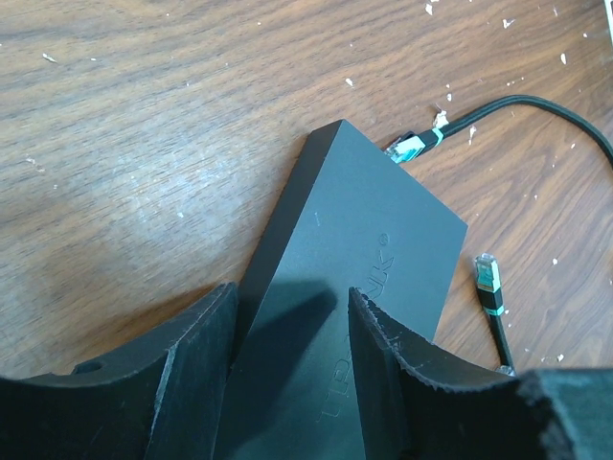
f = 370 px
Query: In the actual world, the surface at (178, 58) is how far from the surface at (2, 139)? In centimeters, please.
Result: 6.7 centimeters
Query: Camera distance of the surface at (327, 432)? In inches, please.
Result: 5.9 inches
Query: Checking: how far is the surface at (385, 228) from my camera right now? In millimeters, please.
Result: 171 millimeters
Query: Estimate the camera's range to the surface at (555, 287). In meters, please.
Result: 0.315 meters
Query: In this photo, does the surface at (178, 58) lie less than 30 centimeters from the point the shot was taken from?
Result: yes
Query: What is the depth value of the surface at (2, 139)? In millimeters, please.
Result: 117 millimeters
